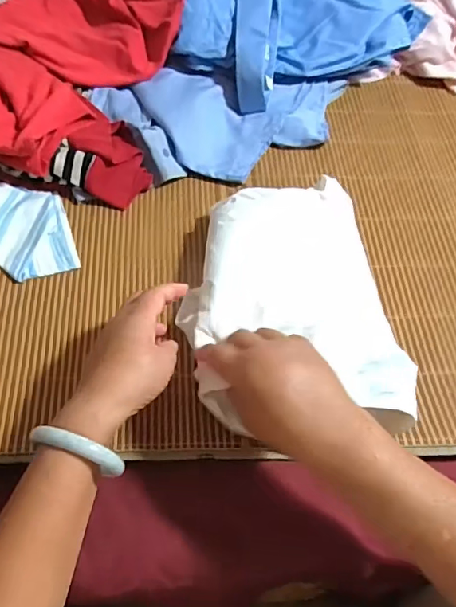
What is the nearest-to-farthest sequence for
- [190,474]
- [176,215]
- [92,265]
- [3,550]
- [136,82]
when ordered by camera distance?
1. [3,550]
2. [190,474]
3. [92,265]
4. [176,215]
5. [136,82]

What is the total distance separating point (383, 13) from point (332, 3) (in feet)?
0.228

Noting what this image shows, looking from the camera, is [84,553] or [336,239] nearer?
[84,553]

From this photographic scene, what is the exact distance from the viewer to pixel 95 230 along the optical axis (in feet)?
1.922

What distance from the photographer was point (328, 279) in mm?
522

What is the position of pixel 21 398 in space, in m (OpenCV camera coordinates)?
(-0.195, 0.089, 0.450)

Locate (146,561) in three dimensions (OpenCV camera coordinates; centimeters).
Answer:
(-6.8, 21.6, 39.1)

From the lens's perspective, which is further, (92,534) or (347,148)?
(347,148)

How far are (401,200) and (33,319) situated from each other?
0.464 meters

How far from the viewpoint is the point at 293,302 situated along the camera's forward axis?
49.9cm

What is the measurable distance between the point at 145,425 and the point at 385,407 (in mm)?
209

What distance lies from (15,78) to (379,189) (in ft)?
1.498

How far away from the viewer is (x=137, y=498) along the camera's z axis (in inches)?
16.19

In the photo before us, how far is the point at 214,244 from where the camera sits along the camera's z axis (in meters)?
0.536

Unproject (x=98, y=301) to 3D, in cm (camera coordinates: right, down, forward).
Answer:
(-13.7, -0.1, 52.7)

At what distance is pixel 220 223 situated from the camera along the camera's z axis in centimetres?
55.1

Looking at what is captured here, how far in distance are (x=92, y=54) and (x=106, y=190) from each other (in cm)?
20.1

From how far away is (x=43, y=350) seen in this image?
1.590 ft

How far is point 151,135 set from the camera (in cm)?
62.6

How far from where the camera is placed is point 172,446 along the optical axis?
1.429ft

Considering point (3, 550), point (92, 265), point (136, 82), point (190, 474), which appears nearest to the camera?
point (3, 550)

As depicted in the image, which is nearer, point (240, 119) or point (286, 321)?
point (286, 321)

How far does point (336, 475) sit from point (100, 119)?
503 millimetres
